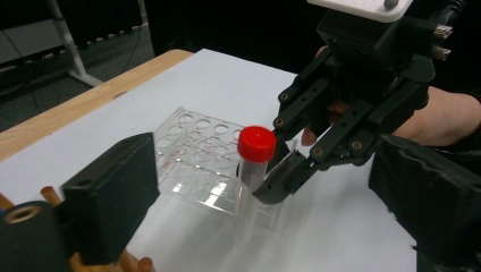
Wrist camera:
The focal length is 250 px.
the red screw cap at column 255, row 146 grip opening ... 2 cm
